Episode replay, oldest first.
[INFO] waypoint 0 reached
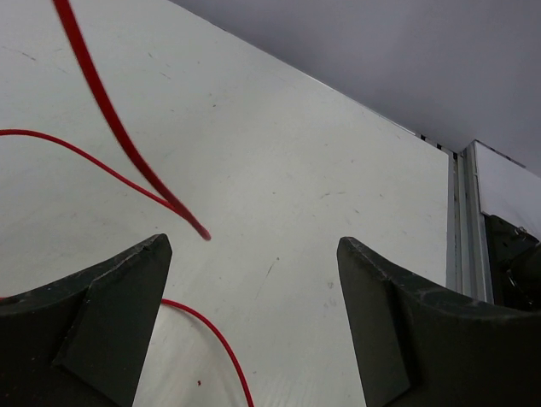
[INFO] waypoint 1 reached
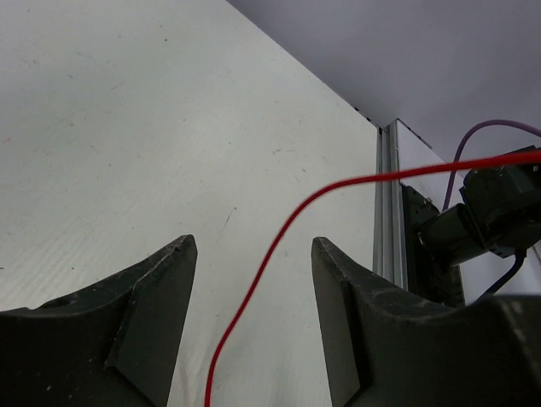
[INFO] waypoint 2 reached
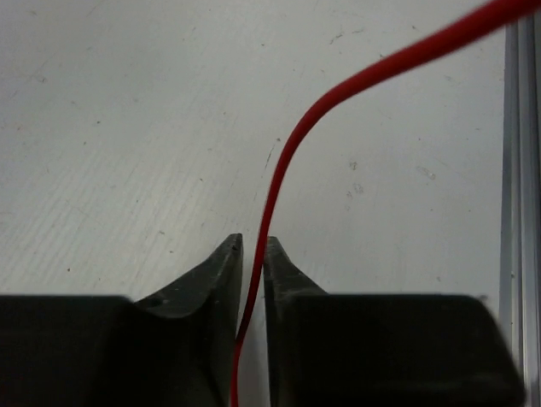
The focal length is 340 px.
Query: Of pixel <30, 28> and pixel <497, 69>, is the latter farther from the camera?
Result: yes
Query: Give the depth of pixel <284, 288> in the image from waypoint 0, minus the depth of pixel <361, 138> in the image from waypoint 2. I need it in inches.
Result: 1.7
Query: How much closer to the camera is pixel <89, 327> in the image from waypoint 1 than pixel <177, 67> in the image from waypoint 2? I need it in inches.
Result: 5.5
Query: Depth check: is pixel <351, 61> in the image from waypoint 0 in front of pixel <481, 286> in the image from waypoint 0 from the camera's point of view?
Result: no
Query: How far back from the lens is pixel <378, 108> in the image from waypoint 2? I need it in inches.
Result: 9.0
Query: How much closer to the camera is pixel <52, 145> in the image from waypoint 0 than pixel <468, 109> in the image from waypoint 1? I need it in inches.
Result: 12.4
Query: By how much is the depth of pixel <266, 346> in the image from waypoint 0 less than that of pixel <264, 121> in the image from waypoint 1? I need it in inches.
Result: 5.7
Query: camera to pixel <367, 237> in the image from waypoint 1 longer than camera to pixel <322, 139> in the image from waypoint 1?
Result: no
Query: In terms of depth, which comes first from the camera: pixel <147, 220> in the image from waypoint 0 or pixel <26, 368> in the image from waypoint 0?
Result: pixel <26, 368> in the image from waypoint 0
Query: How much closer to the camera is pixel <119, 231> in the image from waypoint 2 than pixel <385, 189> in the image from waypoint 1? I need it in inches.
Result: 12.5
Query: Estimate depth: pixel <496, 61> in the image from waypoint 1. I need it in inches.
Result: 20.8
